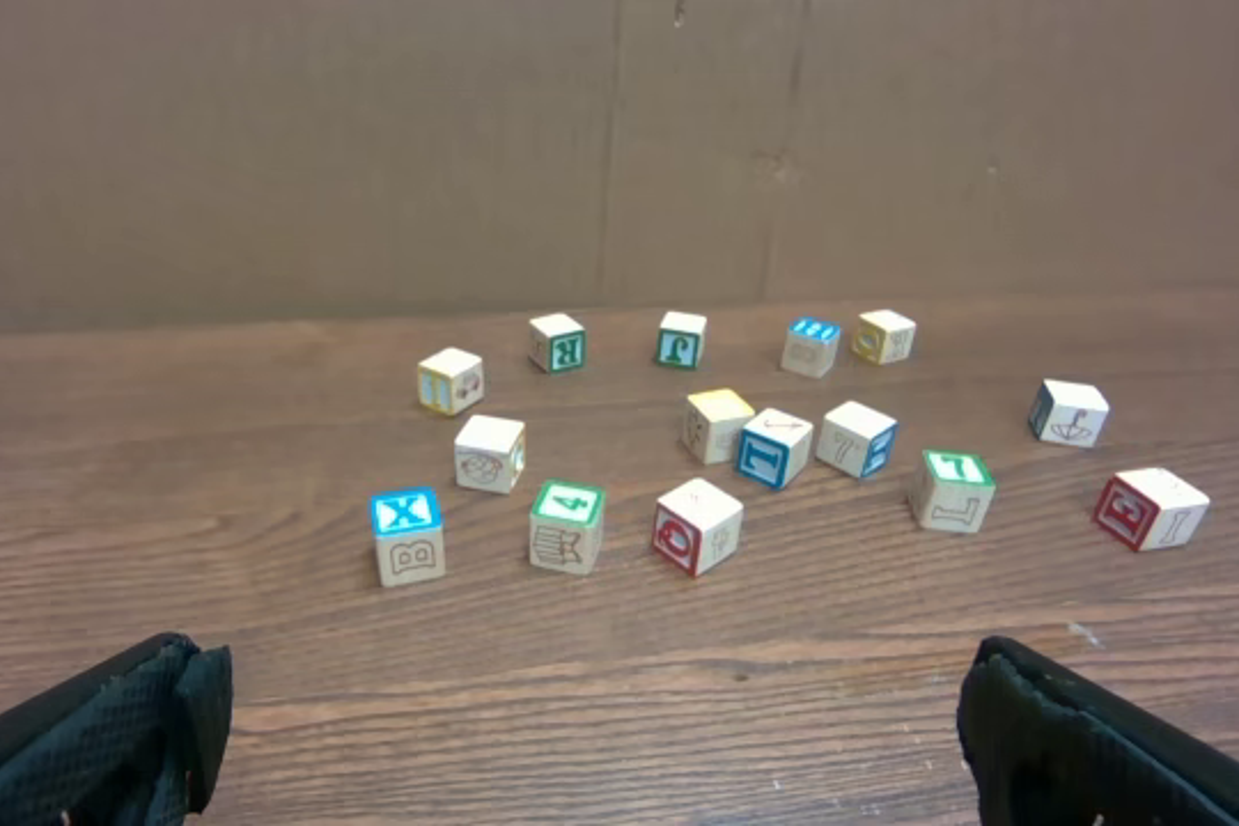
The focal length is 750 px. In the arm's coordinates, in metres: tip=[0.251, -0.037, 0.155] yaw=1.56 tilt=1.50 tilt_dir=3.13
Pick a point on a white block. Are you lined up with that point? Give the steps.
White block: pixel (489, 439)
Spot straight below the gripper: below the image
Offset right in the image ≈ -0.035 m
Offset up in the image ≈ 0.275 m
Image right, in the arm's axes = (cos(yaw), sin(yaw)) = (cos(1.56), sin(1.56)) = (0.011, 1.000)
Image up, in the arm's axes = (-sin(yaw), cos(yaw)) = (-1.000, 0.011)
Move = offset right * image right + offset up * image up = -0.035 * (0.011, 1.000) + 0.275 * (-1.000, 0.011) = (-0.275, -0.032) m
Goal = tip + move = (0.251, -0.037) + (-0.275, -0.032) = (-0.024, -0.069) m
Length of the move = sqrt((-0.275)^2 + (-0.032)^2) = 0.277 m
Lined up (within 0.02 m)? 0.277 >= 0.02, so no
